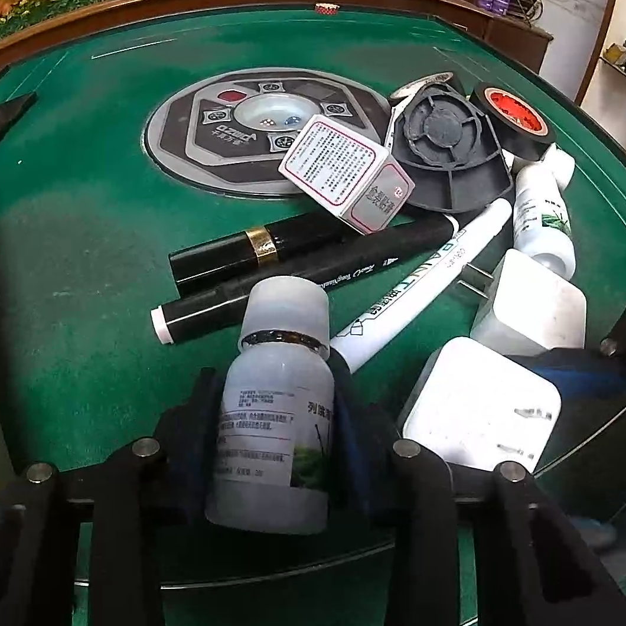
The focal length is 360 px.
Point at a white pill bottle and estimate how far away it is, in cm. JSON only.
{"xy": [273, 408], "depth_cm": 8.9}
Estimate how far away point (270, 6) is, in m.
0.468
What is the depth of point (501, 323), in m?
0.116
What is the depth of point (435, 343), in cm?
13.7
